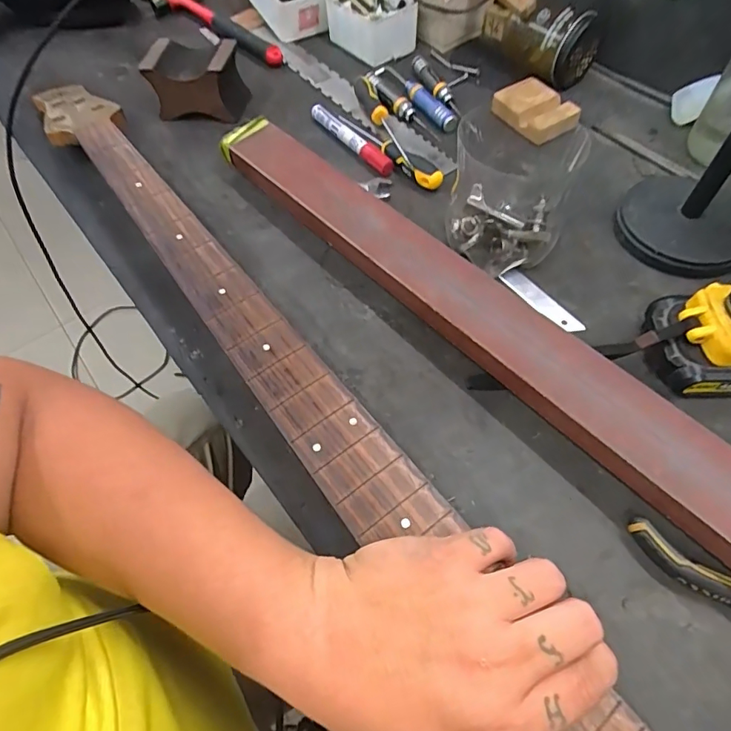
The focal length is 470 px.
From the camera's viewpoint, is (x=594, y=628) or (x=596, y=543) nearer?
(x=594, y=628)

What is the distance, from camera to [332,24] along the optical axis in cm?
58.4

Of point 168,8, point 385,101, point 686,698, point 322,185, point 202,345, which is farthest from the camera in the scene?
point 168,8

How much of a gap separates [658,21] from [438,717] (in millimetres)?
631

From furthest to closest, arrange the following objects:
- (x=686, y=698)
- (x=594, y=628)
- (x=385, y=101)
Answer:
(x=385, y=101) > (x=686, y=698) > (x=594, y=628)

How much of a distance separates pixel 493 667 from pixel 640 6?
604mm

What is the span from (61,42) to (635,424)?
0.84m

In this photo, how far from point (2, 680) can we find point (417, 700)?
6.79 inches

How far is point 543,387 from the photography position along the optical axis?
0.31 meters

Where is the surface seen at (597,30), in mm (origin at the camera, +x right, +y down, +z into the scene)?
(246, -357, 498)

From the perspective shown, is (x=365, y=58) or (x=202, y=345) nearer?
(x=202, y=345)

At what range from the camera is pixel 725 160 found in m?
0.36

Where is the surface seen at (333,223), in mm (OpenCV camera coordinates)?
(-27, -119, 394)

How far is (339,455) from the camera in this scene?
296 millimetres

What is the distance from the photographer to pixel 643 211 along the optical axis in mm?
411

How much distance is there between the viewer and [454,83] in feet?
1.79

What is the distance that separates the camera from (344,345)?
1.239ft

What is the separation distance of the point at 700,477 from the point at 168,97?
59.4 centimetres

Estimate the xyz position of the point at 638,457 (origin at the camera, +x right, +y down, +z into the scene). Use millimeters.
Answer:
(161, 54, 276)

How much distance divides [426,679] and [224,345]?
0.24 metres

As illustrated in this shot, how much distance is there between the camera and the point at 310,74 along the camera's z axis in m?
0.59

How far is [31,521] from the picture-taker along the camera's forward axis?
25.7 centimetres
